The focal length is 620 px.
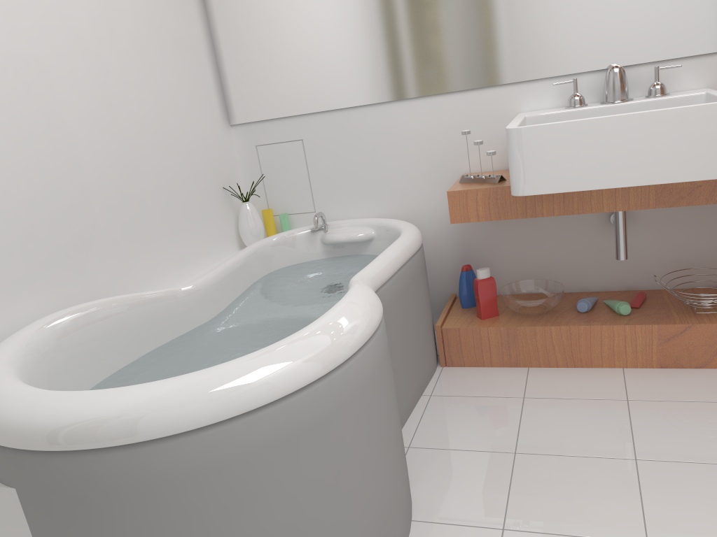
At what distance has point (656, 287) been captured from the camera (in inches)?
97.5

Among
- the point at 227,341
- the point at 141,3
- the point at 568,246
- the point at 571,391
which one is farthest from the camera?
the point at 568,246

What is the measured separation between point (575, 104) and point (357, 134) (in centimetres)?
89

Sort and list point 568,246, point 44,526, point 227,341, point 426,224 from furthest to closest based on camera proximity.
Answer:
point 426,224 > point 568,246 > point 227,341 > point 44,526

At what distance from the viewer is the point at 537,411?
2.07 meters

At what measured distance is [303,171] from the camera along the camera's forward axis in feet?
9.20

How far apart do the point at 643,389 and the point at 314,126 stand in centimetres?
167

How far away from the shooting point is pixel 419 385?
2.27m

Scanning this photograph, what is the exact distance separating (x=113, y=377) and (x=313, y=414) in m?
0.85

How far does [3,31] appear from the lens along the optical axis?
1.74m

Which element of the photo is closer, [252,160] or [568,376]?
[568,376]

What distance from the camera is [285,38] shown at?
2.63 m

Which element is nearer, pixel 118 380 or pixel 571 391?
pixel 118 380

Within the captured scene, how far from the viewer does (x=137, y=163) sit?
2.24 m

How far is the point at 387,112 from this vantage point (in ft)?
8.53

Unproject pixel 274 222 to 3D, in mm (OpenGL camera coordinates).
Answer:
(-395, 214, -2903)

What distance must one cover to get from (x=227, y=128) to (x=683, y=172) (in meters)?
1.87

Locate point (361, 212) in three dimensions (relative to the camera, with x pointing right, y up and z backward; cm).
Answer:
(1, 25, -278)

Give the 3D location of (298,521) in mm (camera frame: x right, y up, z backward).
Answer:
(-120, -509, -1246)

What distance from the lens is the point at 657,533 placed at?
4.86 feet

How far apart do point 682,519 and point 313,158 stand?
6.38ft

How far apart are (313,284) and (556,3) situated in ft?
4.48
